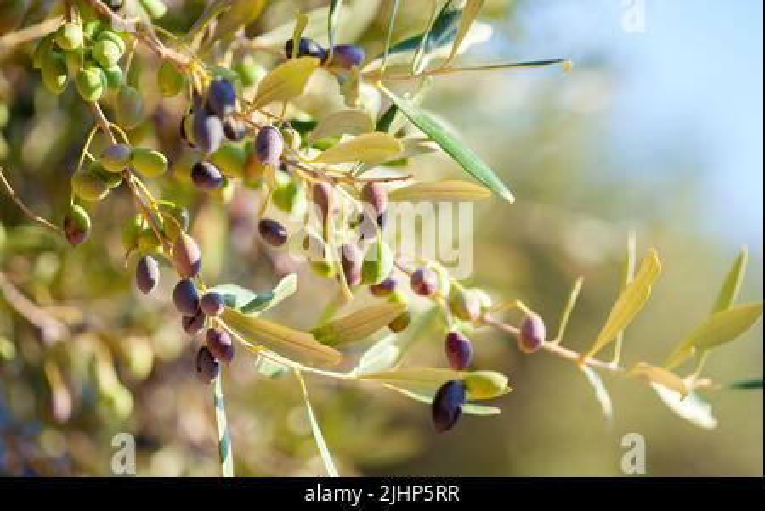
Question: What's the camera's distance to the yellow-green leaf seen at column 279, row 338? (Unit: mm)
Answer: Roughly 554 millimeters from the viewpoint.

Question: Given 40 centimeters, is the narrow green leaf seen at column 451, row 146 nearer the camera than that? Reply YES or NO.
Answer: NO.

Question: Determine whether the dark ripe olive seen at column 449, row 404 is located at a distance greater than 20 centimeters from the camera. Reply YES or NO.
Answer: YES.

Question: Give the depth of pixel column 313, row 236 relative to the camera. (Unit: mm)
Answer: 601 millimeters or so.

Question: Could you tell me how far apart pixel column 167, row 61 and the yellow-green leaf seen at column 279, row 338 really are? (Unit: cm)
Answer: My estimate is 10.6 centimeters.

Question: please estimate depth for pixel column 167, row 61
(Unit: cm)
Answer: 55.1 centimeters from the camera.

